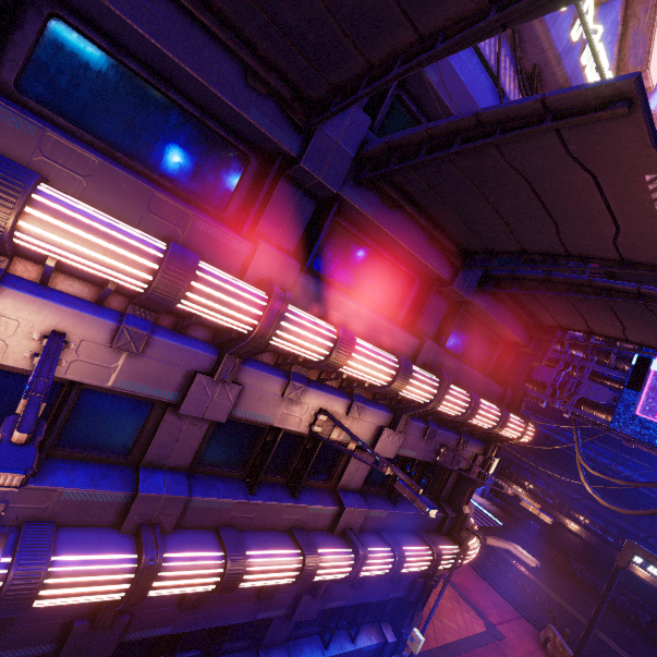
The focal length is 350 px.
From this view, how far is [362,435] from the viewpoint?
868 cm

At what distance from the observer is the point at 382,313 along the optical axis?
8700 millimetres

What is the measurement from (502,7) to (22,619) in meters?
10.1

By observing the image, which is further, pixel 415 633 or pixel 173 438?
pixel 415 633

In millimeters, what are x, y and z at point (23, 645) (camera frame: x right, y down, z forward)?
(-4931, 5118, 5715)

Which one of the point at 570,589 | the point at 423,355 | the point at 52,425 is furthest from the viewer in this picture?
the point at 570,589

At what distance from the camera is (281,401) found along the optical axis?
7.13 m

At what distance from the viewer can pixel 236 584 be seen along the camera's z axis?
654 cm

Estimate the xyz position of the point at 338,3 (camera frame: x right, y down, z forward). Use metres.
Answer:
(0.11, -3.61, 3.81)

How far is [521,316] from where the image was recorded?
10.9 meters

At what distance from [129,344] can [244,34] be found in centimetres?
472

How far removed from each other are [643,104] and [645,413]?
15085 millimetres

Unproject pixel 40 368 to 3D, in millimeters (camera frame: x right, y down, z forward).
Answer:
(-3002, 418, 3639)

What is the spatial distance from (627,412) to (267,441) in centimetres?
1496

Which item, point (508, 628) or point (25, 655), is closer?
point (25, 655)

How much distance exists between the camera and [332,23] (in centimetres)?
408

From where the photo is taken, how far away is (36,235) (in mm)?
3835

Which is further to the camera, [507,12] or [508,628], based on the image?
[508,628]

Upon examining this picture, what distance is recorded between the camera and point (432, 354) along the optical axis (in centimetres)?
910

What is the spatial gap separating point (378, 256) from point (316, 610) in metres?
9.34

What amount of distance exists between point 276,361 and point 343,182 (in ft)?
12.1

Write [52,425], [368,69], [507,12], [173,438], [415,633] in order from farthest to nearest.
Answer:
1. [415,633]
2. [173,438]
3. [52,425]
4. [368,69]
5. [507,12]

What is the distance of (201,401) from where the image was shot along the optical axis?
6.07 meters
